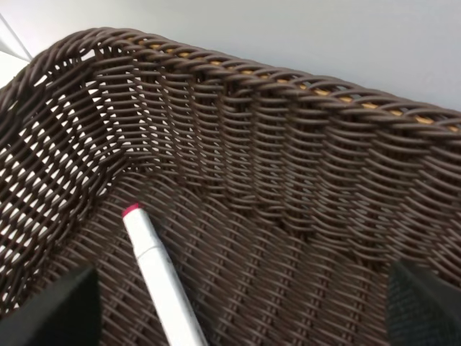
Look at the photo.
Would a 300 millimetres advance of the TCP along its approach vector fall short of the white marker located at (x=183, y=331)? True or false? False
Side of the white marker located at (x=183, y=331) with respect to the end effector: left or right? From what I can see, left.
